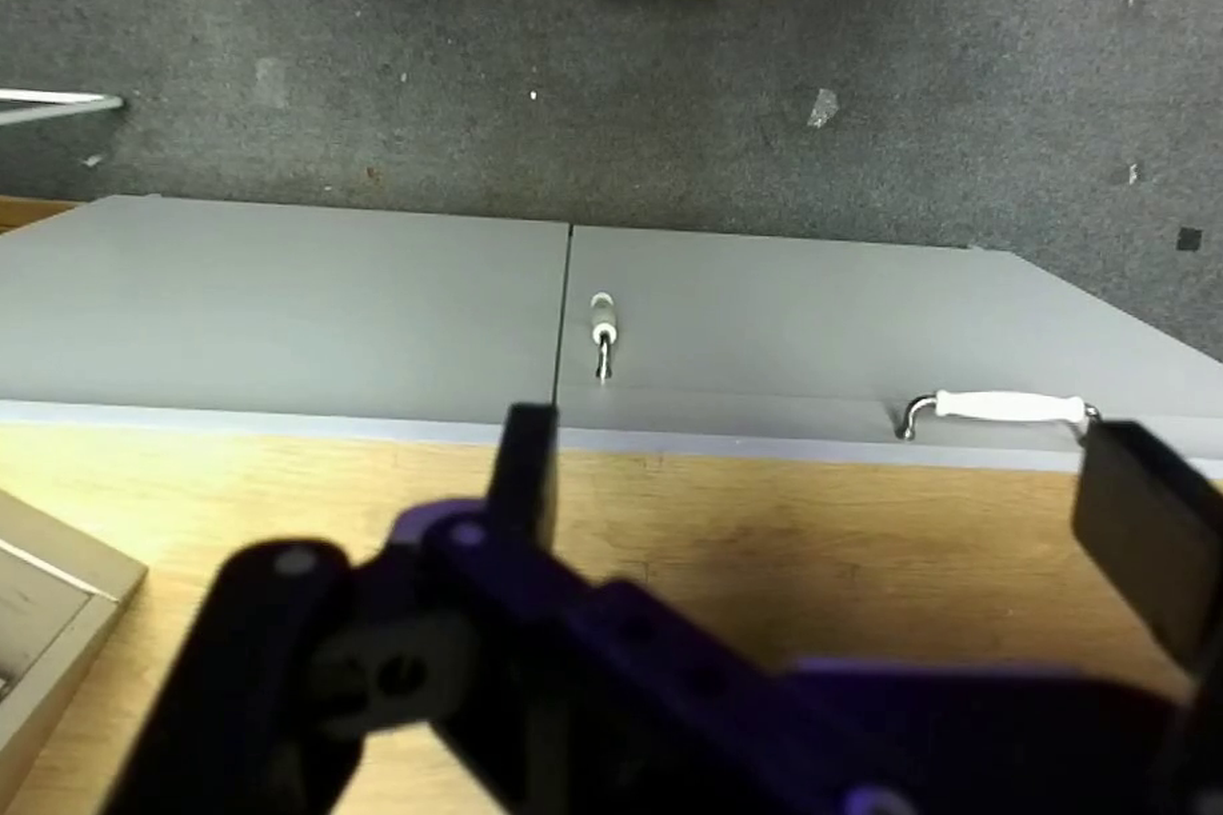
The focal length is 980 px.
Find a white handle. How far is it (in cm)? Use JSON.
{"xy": [1008, 407], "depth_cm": 67.1}
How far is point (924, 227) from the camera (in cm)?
152.6
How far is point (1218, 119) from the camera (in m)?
1.482
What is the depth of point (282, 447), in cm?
58.4
